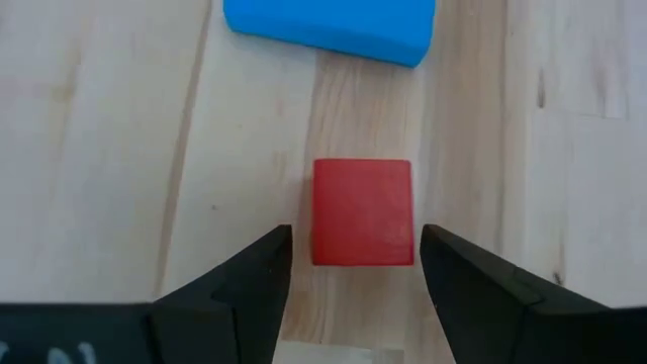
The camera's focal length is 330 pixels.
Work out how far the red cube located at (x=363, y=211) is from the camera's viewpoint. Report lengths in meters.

0.094

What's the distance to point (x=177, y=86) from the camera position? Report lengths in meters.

0.125

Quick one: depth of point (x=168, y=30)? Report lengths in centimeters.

12.8

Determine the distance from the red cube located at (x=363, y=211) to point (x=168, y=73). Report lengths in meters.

0.094

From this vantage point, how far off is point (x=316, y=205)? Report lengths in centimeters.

9.4

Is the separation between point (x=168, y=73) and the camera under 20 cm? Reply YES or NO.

YES

